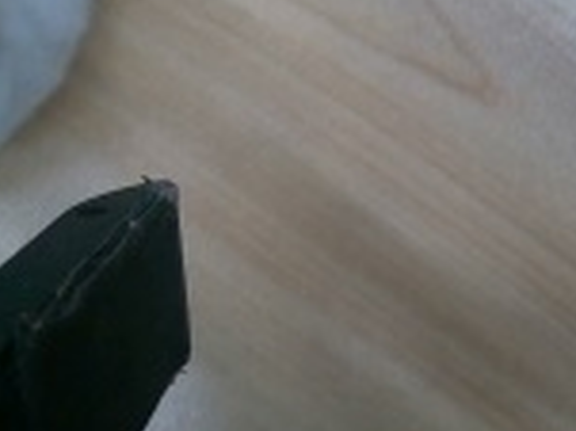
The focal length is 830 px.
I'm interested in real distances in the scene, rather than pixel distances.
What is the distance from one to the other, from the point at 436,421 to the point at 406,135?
0.045m

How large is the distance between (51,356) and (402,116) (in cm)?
7.1

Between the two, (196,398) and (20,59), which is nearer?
(20,59)

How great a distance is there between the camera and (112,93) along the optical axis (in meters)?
0.128

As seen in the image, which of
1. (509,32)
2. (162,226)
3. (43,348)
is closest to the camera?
(43,348)

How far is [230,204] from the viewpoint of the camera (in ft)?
0.420

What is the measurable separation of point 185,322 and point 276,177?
3.7 centimetres

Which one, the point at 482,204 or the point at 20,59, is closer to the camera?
the point at 20,59

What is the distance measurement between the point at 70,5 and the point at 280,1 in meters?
0.031

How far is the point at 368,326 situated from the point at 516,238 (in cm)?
2.7

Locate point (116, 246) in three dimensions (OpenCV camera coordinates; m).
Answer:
(-0.016, 0.003, 0.082)

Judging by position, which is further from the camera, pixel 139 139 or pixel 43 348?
pixel 139 139

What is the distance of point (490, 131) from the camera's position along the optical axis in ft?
0.408

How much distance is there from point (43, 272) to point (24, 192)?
5.7 centimetres

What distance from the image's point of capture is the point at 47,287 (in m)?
0.073

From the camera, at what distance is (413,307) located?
0.416 ft

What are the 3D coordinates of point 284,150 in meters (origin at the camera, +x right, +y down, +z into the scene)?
(0.000, -0.010, 0.127)

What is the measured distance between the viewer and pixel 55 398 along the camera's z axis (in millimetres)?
70

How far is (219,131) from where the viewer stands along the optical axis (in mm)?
127

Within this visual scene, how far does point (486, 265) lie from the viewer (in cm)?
12.6

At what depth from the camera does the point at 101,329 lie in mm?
77

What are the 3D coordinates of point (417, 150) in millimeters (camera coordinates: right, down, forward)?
(20, -10, 125)

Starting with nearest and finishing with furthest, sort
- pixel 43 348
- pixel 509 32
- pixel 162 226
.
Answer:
pixel 43 348, pixel 162 226, pixel 509 32
